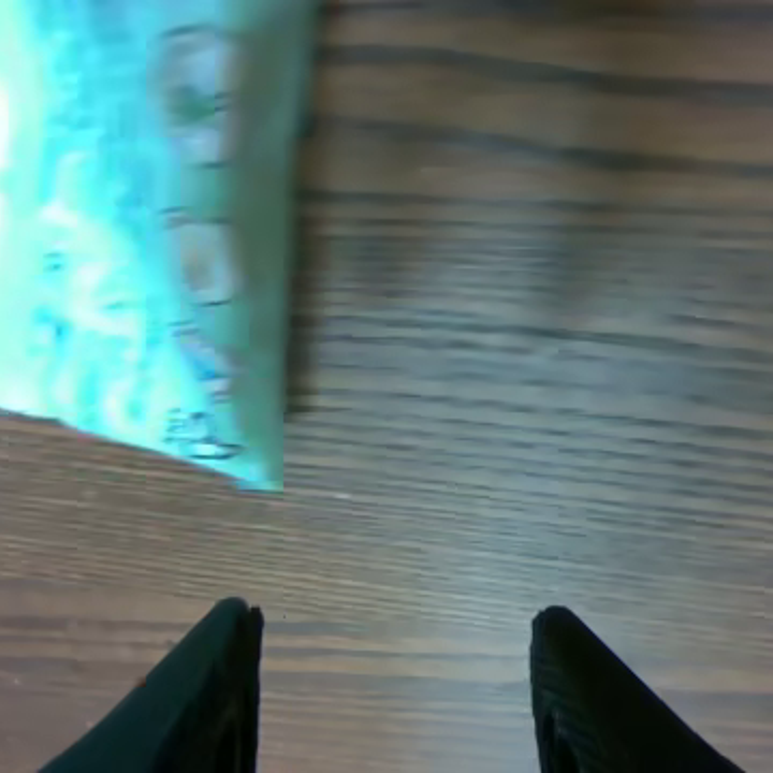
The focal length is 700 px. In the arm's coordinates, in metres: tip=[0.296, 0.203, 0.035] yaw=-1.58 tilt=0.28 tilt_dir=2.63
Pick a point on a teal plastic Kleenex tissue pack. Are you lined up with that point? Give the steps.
Teal plastic Kleenex tissue pack: at (26, 151)
Spot straight below the gripper: (447, 431)
Offset right in the image ≈ -0.052 m
Offset up in the image ≈ 0.057 m
Image right, in the arm's axes = (cos(yaw), sin(yaw)) = (cos(-1.58), sin(-1.58)) = (-0.009, -1.000)
Image up, in the arm's axes = (-sin(yaw), cos(yaw)) = (1.000, -0.009)
Move = offset right * image right + offset up * image up = -0.052 * (-0.009, -1.000) + 0.057 * (1.000, -0.009) = (0.057, 0.051) m
New position = tip + move = (0.296, 0.203) + (0.057, 0.051) = (0.353, 0.254) m
Distance to move = sqrt(0.057^2 + 0.051^2) = 0.076 m
Lined up (within 0.02 m)? 0.076 >= 0.02, so no
